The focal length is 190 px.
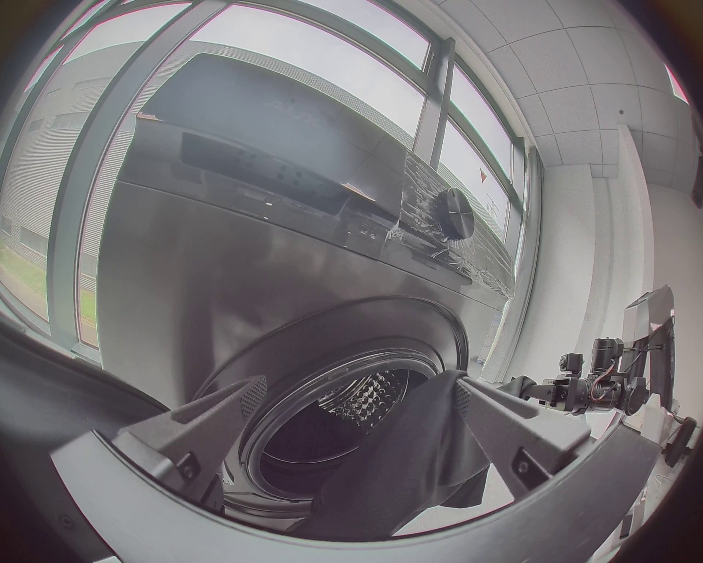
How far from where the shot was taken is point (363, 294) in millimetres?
164

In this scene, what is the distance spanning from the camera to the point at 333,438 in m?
0.347

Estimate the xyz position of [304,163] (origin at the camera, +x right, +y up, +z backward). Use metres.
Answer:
(-0.030, 0.077, -0.112)

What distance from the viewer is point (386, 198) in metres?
0.146

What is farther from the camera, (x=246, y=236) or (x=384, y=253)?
(x=384, y=253)

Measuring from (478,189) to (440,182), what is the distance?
59.53 inches

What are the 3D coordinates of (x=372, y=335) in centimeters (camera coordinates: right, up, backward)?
(2.1, -5.5, -18.8)

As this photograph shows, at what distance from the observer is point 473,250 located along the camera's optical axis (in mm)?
226

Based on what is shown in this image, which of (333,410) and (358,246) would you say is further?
(333,410)

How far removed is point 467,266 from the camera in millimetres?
220

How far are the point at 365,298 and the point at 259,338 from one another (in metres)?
0.093

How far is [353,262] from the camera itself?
0.501ft

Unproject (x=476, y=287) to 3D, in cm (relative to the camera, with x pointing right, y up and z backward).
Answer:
(18.5, -1.0, -25.0)

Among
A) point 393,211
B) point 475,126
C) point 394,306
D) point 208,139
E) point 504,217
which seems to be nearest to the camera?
point 208,139

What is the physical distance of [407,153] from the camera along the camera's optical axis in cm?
16.3

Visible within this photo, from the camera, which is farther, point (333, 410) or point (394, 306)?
point (333, 410)

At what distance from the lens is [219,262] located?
10.9 centimetres

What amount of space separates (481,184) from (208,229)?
70.41 inches

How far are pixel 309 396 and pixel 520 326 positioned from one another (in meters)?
2.336

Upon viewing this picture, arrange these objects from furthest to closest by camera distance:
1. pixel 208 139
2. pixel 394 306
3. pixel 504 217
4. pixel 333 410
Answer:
pixel 504 217 → pixel 333 410 → pixel 394 306 → pixel 208 139

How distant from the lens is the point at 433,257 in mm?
191

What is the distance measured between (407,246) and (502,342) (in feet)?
7.204
